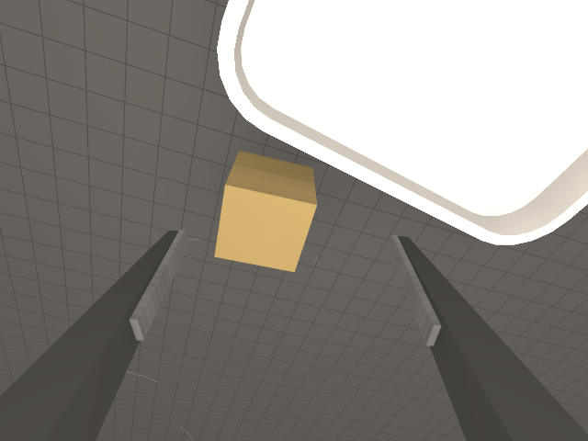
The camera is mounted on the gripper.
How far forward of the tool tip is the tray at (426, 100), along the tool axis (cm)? About 2.8 cm.
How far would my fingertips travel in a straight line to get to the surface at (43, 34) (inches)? The surface at (43, 34) is 4.2 in away.
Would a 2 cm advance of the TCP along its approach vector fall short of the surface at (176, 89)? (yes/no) Yes
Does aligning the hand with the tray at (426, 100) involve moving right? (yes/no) Yes
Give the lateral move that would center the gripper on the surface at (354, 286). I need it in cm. For the surface at (354, 286): 3.4 cm to the right.
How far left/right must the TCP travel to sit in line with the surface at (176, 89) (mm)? Close to 41 mm to the left.
